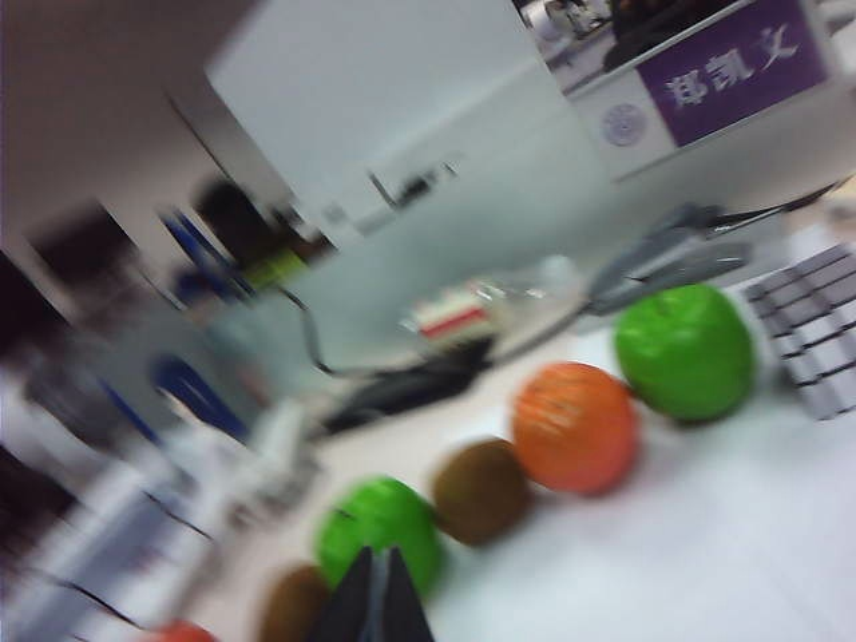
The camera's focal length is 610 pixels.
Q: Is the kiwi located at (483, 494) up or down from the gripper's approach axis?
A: down
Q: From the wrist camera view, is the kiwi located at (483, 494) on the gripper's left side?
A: nope
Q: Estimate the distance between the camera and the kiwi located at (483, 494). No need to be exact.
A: around 0.38 m
